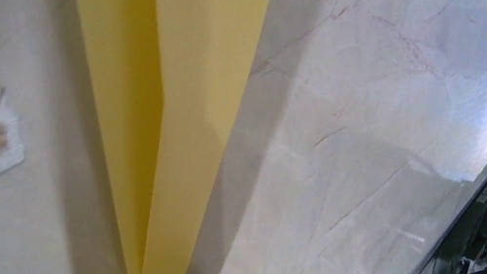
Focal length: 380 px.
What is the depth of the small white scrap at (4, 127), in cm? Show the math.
Physical size ≈ 1.1 cm
Edges: (4, 92), (4, 170)
Size in the image = 170 - 92 = 78 px
Depth = focal length * physical size / size in the image = 380 * 1.1 / 78 = 5.4 cm
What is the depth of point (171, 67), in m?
0.064
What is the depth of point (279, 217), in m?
0.109
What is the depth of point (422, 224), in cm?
22.3
